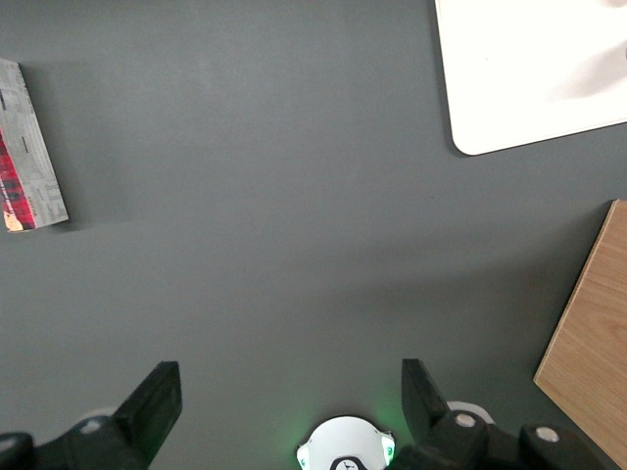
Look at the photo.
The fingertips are 461 mm off the table.
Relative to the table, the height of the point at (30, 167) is 42 mm.
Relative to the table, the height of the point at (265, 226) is 0 mm.
